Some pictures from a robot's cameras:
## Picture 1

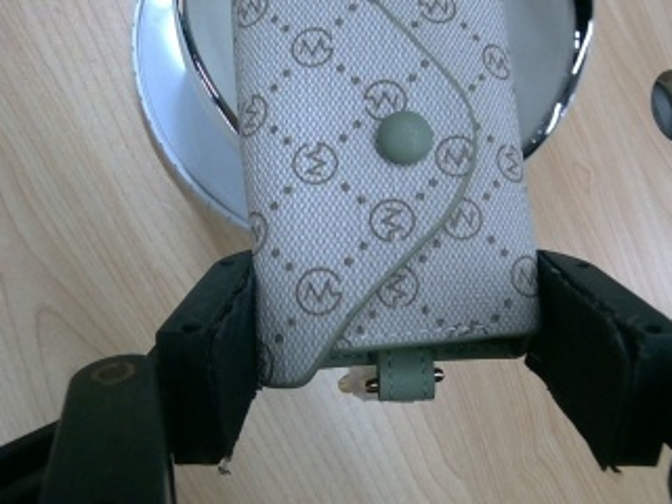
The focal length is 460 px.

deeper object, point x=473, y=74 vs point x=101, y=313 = point x=101, y=313
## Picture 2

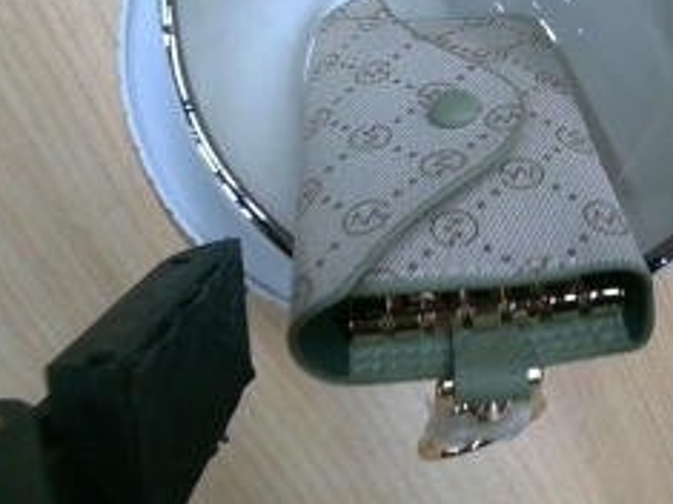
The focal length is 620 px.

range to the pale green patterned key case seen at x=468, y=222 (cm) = 10.7
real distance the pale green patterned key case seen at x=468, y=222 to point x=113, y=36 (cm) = 14.2
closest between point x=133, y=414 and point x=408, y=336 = point x=133, y=414
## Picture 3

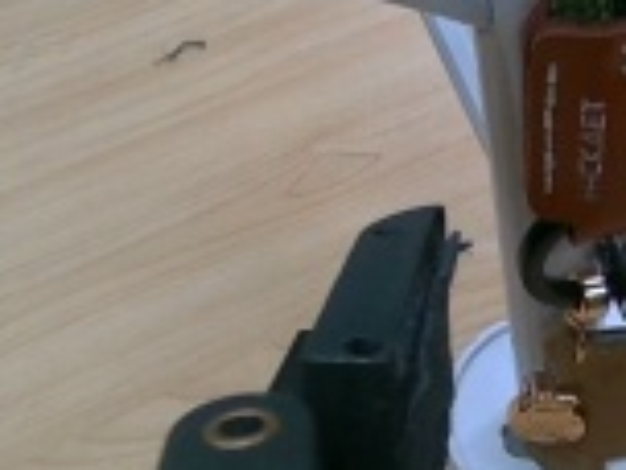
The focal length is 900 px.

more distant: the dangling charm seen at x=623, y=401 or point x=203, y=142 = point x=203, y=142
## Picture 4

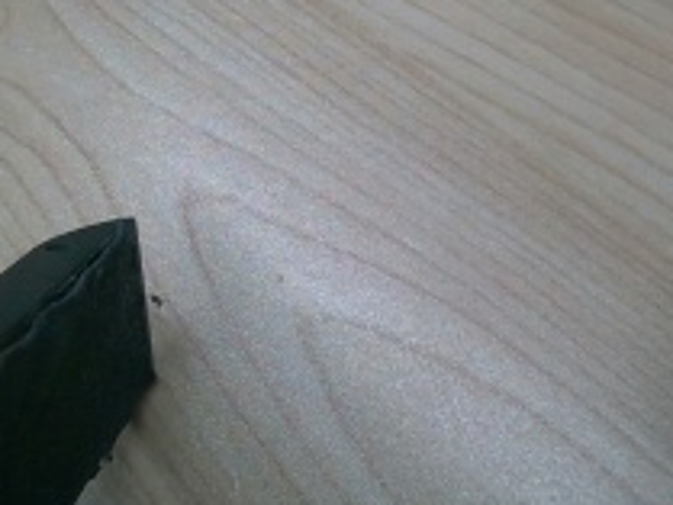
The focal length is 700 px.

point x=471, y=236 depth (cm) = 10.6
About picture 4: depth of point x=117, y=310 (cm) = 8.0
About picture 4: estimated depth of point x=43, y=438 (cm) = 6.7
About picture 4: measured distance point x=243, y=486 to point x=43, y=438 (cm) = 3.4
